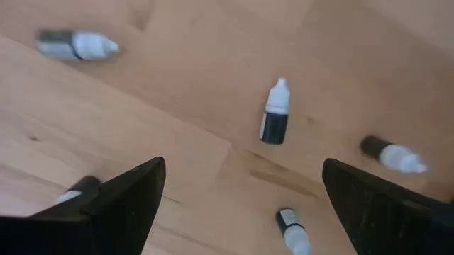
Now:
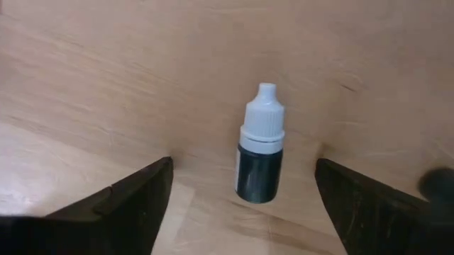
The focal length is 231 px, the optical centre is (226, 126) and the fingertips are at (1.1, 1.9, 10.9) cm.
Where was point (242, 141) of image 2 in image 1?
[266, 108]
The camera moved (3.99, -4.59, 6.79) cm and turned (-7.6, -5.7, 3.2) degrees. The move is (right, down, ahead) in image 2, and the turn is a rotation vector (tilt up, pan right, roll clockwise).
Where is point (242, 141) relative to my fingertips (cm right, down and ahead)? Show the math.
In image 1: (266, 108)
Lens distortion: small
With the camera's turn undone = (266, 108) rotated by (7.6, 5.7, -3.2) degrees = (289, 73)
Parallax in y = 73 − 141 = -68 px
Pixels from centre = 73 − 126 = -53 px
Depth = (focal length × move down − pixels from centre × move ahead) ÷ parallax = (231 × (-4.59) − (-53) × 6.79) ÷ (-68) = (-1060.29 − (-359.87)) ÷ (-68) = -700.42 ÷ (-68) = 10.3 cm
Right of the camera = (x − centre x) × depth ÷ focal length = (242 − 226) × 10.3 ÷ 231 = 0.7 cm
Down from the camera = (y − centre y) × depth ÷ focal length = (141 − 126) × 10.3 ÷ 231 = 0.7 cm
Offset = (right, down, depth) − fingertips = (0.7, 0.7, 10.3) − (1.1, 1.9, 10.9) = (-0.4, -1.2, -0.6) cm
Would the fingertips close on that exact spot? maybe
